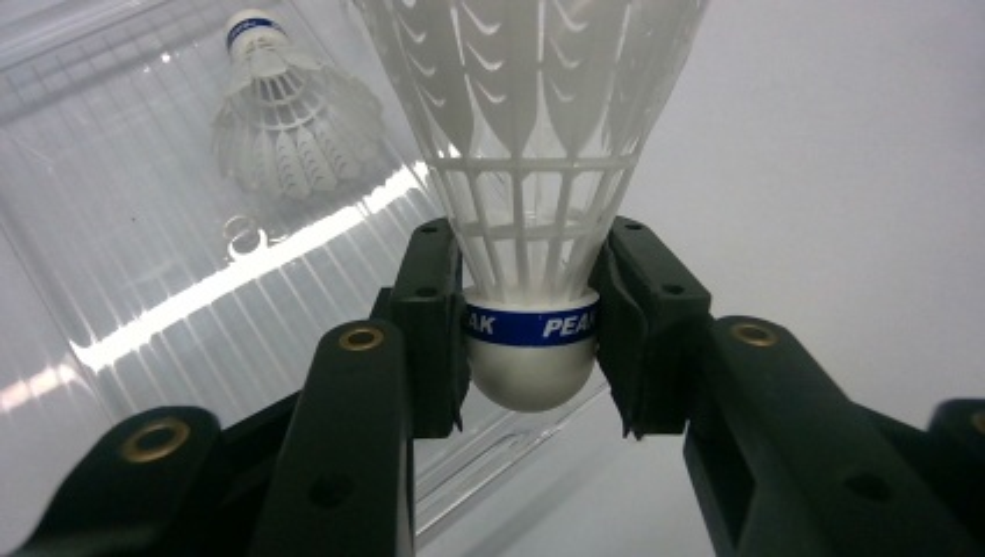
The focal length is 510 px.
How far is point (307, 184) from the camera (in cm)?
22.1
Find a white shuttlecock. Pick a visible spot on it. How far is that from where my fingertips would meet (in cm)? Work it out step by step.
Where the fingertips would meet: pixel (514, 257), depth ≈ 10.8 cm
White shuttlecock: pixel (298, 124), depth ≈ 22.1 cm
Forward = object depth - fingertip depth = 22.1 - 10.8 = 11.3 cm
Right of the fingertips ≈ -9.0 cm
Down from the fingertips ≈ -6.4 cm
Total distance = √(forward² + right² + down²) = √(11.3² + (-9.0)² + (-6.4)²) = 15.8 cm
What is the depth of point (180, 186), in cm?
21.6
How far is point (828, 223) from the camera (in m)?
0.254
